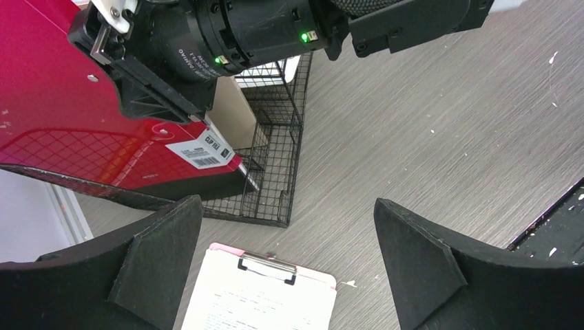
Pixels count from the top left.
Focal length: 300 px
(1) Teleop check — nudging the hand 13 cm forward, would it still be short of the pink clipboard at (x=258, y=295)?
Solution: No.
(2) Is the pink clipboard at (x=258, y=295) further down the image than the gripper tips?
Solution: Yes.
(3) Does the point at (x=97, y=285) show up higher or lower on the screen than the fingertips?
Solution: Lower.
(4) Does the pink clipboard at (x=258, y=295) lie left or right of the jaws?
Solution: Left.
